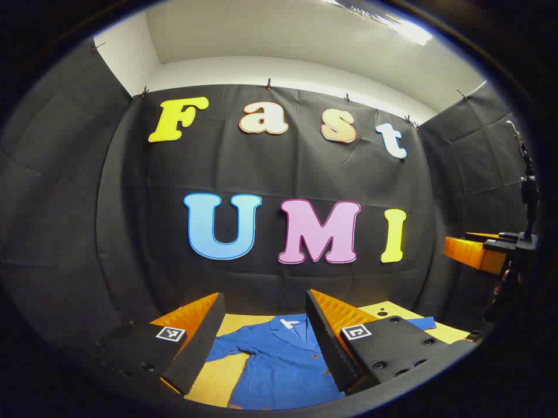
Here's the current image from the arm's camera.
Operator: How far does the camera sit from pixel (369,240)? [mm] No need to be exact.
Robot: I'd estimate 810 millimeters.
Operator: Work out how far pixel (128,128) is from the camera's viewpoint. [mm] No need to be exact.
Robot: It's 668 millimeters away.
Operator: What is the depth value of pixel (409,176)? [mm] No need to be exact.
Robot: Approximately 867 millimeters.
Operator: Which one is farther, camera-wise: pixel (252,320) or pixel (337,155)?
Robot: That's pixel (337,155).
Operator: Depth of pixel (297,221) from the viewer? [mm] No need to be exact.
Robot: The depth is 775 millimeters.
